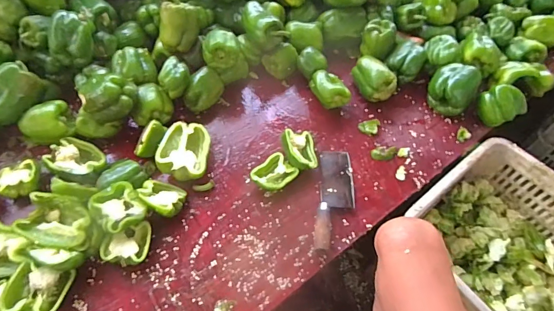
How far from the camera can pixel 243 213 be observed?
0.69 meters

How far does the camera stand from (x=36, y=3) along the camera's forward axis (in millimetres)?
779

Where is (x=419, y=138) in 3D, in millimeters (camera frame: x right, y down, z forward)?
(317, -37, 811)

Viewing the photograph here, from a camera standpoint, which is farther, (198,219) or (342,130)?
(342,130)

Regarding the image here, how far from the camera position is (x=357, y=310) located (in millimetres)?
890

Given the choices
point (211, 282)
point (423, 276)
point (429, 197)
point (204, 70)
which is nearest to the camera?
point (423, 276)

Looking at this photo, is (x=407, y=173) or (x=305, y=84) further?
(x=305, y=84)

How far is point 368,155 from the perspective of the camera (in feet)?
2.58

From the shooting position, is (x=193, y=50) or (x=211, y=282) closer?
(x=211, y=282)

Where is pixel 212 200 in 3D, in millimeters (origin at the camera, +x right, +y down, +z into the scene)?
(-123, 87, 702)

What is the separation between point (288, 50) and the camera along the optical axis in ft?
2.76

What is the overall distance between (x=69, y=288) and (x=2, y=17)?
584 millimetres

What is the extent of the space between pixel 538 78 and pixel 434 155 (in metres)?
0.33

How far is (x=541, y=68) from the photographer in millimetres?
858

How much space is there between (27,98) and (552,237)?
1132 mm

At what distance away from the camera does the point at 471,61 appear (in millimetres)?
863

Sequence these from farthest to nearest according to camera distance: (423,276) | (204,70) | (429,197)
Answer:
1. (204,70)
2. (429,197)
3. (423,276)

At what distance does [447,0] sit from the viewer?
88.5 cm

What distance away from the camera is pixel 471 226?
0.84 meters

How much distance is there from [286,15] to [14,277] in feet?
2.52

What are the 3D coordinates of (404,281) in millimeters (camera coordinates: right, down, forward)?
(180, 177, 515)

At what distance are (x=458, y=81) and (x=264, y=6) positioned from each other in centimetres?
47.5

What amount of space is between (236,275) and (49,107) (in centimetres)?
48.8
